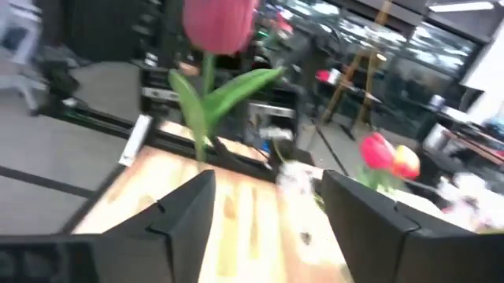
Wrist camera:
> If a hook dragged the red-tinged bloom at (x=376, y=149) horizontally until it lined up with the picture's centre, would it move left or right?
left
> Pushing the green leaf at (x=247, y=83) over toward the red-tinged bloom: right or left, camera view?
right
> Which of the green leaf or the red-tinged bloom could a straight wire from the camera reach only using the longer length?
the red-tinged bloom
